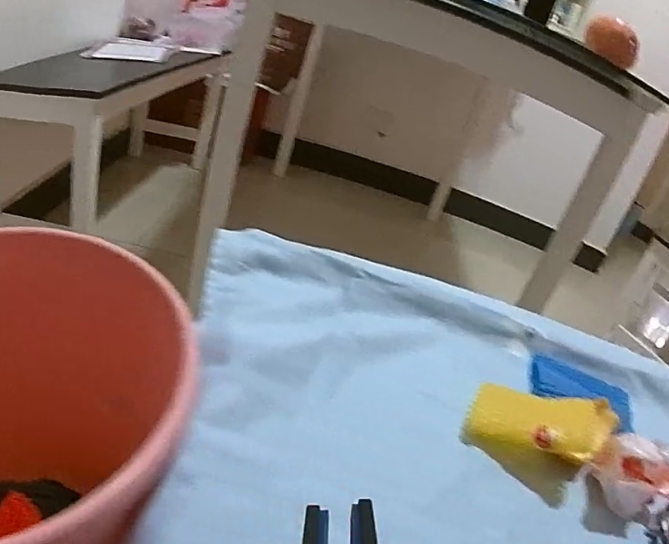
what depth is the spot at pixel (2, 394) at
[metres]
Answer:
about 0.30 metres
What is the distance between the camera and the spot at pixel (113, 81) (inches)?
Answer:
about 36 inches
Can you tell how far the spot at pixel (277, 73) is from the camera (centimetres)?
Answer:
about 173 centimetres
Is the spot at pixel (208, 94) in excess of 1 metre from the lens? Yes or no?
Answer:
yes
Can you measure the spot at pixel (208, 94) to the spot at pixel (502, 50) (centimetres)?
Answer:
about 119 centimetres
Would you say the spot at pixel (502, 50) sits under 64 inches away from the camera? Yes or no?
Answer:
yes
